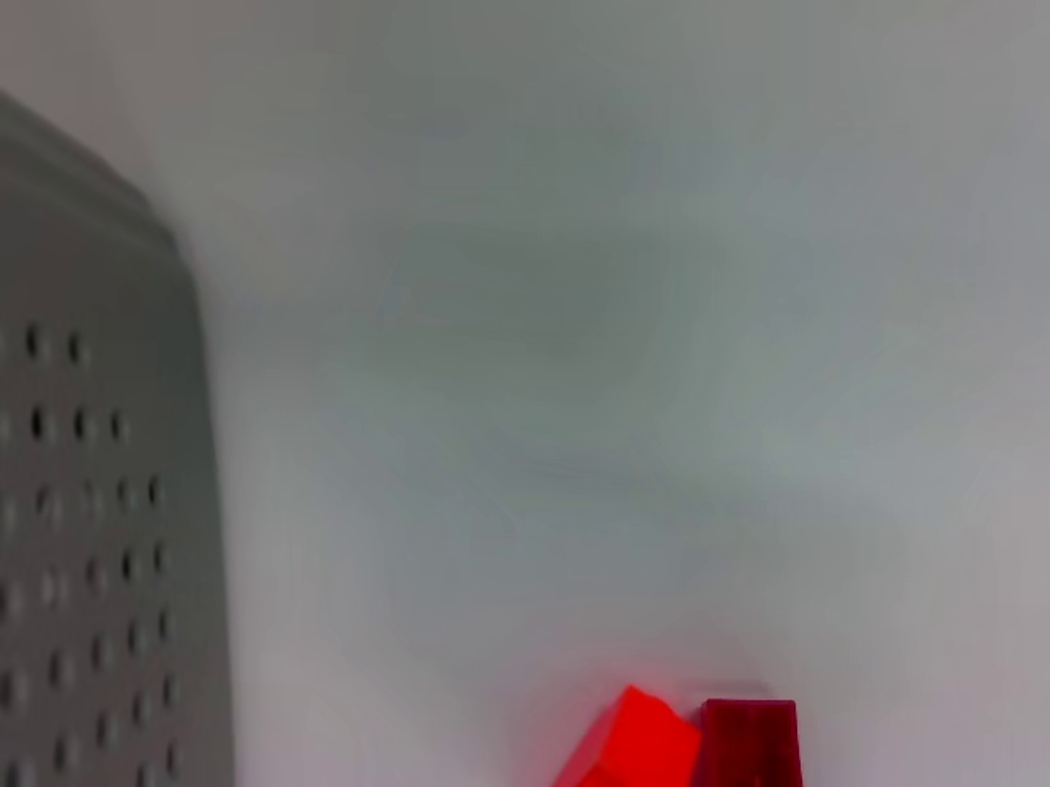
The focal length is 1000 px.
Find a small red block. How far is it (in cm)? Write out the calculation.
Location: (640, 745)
Endpoints: (584, 736), (699, 736)
Span in the image = 699 - 584 = 115 px
Physical span ~ 2.1 cm
Distance = focal length * physical span / span in the image = 1000 * 2.1 / 115 = 18.3 cm
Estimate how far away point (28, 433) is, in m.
0.126
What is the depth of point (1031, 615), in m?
0.186
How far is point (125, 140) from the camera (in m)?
0.199
